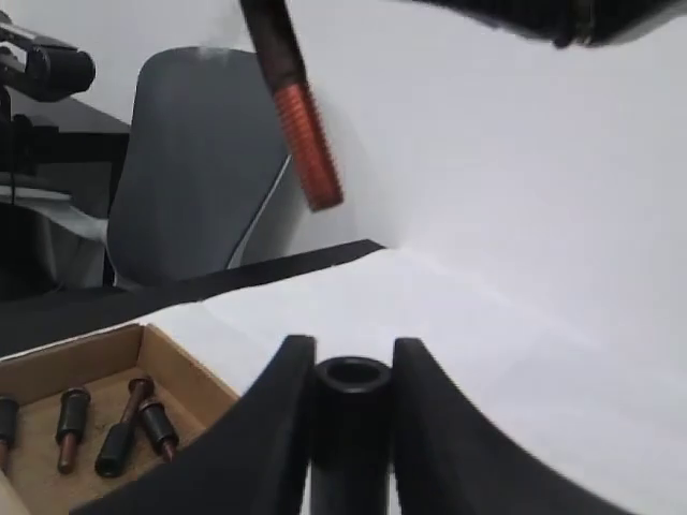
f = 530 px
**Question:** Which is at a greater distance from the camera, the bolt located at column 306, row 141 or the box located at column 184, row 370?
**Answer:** the box

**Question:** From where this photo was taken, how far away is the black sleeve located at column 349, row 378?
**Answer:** roughly 4.6 in

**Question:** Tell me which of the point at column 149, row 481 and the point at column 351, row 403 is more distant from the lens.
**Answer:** the point at column 351, row 403

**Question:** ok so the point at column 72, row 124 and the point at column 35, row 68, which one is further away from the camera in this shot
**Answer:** the point at column 72, row 124

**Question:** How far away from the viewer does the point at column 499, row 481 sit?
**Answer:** roughly 2.6 in

